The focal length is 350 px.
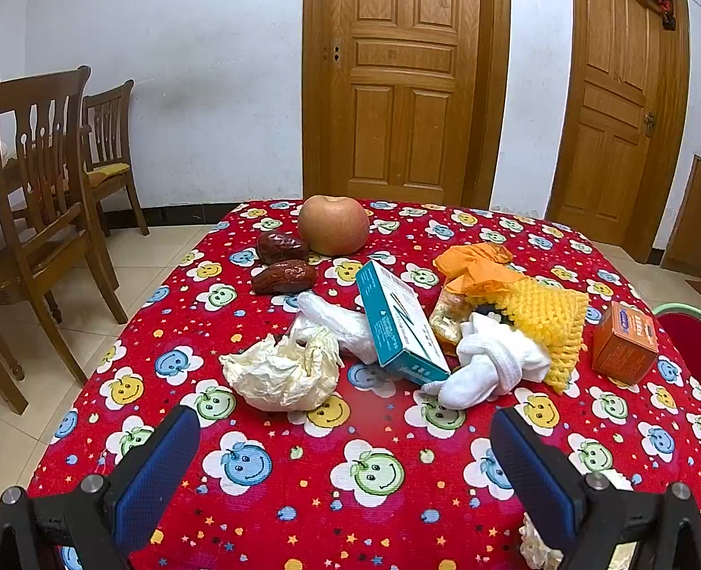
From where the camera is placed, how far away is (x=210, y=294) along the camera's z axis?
0.302 meters

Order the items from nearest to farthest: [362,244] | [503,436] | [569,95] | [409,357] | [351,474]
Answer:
1. [503,436]
2. [351,474]
3. [409,357]
4. [362,244]
5. [569,95]

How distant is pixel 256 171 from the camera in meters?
1.684

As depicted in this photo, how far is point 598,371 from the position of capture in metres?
0.225

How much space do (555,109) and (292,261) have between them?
69.61 inches

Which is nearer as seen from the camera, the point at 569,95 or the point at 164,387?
the point at 164,387

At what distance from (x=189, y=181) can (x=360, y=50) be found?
116.4cm

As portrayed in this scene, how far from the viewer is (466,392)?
0.182m

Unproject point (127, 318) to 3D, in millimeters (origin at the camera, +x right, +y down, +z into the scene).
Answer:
(-881, 116, 1154)

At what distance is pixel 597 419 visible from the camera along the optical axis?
0.187 meters

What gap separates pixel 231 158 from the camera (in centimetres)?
163.9

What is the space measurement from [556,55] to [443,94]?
670mm

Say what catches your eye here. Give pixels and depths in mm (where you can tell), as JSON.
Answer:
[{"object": "white plastic wrap", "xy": [335, 320]}, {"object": "yellow foam net", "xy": [554, 320]}, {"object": "counter", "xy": [352, 500], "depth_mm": 151}, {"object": "apple", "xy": [334, 226], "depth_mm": 345}]

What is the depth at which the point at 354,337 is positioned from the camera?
9.00 inches

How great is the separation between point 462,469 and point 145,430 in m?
0.194

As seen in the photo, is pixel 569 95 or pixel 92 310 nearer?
pixel 92 310

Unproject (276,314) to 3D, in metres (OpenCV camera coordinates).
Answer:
(-0.061, 0.024, 0.280)

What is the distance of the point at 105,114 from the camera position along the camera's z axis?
4.512 ft
